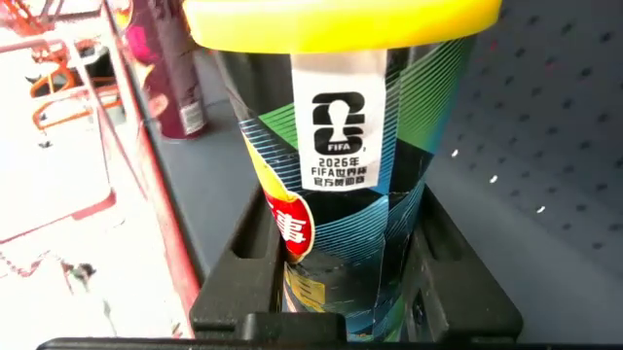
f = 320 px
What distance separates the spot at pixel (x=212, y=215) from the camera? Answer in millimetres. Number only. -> 300
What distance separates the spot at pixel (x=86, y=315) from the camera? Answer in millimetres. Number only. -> 1164
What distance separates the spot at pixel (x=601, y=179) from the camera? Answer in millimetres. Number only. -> 246
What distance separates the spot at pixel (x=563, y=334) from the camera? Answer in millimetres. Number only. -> 224
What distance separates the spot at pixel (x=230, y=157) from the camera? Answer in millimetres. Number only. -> 370
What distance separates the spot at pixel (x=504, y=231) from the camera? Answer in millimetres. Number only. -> 291
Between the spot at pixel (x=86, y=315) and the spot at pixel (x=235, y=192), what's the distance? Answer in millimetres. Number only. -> 1223
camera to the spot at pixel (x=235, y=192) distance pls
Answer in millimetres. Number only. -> 326
